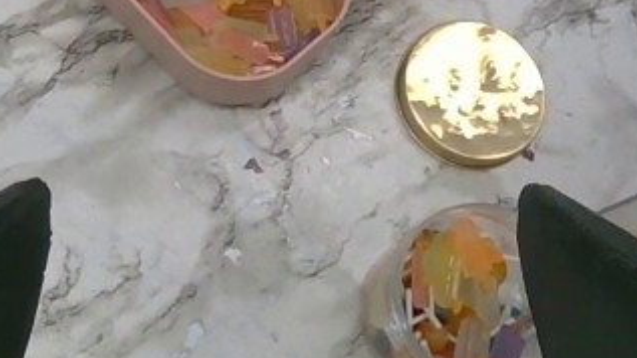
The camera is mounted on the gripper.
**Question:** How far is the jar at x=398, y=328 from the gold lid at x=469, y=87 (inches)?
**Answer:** ~5.8 inches.

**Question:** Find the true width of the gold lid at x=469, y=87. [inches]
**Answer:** ~3.3 inches.

